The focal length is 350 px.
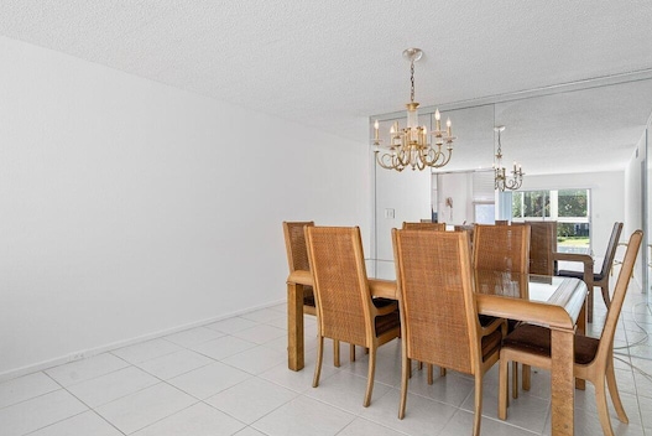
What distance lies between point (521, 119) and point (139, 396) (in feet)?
13.7

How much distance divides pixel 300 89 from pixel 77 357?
2.87 meters

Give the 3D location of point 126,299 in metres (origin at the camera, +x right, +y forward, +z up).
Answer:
(-1.66, 3.14, -0.68)

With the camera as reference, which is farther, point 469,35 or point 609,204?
point 609,204

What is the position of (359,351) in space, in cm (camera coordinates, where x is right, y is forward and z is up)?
(28, 287, -108)

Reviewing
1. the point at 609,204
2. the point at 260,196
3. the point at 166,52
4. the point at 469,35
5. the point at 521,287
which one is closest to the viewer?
the point at 521,287

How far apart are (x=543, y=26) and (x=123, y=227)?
3486mm

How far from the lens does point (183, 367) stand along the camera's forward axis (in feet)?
8.80

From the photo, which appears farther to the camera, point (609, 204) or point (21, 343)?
point (609, 204)

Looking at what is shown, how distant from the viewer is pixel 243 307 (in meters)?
4.03

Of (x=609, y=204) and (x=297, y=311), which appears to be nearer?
(x=297, y=311)

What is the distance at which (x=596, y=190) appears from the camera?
17.8 feet

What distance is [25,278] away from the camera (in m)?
2.64

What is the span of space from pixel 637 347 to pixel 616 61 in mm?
2297

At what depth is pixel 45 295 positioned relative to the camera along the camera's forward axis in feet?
8.93

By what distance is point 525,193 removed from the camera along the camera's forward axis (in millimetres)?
3956

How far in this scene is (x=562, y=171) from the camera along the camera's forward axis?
4.94 meters

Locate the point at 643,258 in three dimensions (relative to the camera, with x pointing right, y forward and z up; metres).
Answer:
(3.77, 3.91, -0.48)

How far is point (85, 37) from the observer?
8.31ft

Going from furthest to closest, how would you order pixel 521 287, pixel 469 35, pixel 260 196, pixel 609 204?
pixel 609 204, pixel 260 196, pixel 469 35, pixel 521 287

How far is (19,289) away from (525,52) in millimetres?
3970

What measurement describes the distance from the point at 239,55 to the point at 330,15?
0.91m

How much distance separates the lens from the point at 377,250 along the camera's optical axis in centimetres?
503
